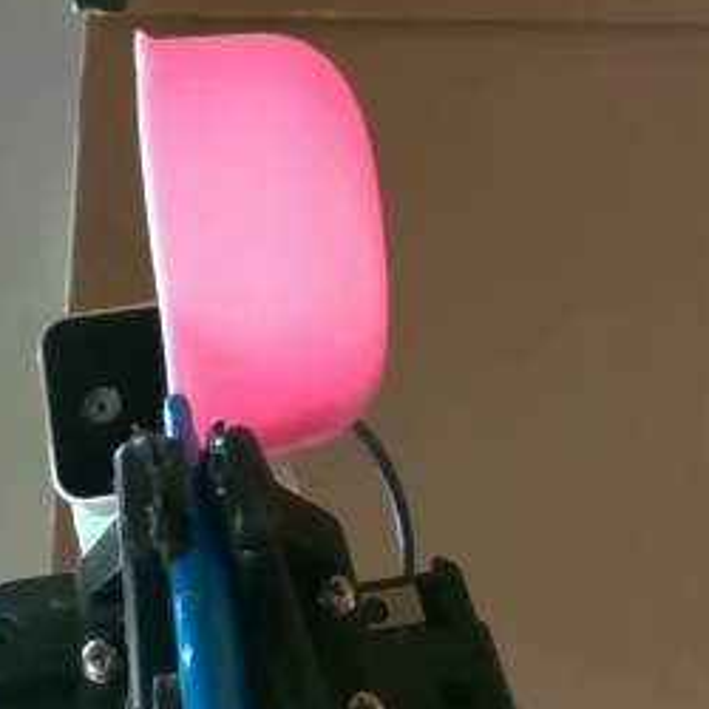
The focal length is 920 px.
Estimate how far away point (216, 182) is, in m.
0.128
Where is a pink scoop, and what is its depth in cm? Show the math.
Pixel: (259, 168)
Endpoints: (243, 34), (292, 448)
Apparent span = sqrt((292 - 243)**2 + (448 - 34)**2) = 417 px
Actual span ~ 6.2 cm
Depth = focal length * actual span / apparent span = 920 * 6.2 / 417 = 13.7 cm
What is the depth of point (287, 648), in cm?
9.2
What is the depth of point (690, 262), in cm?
79.3
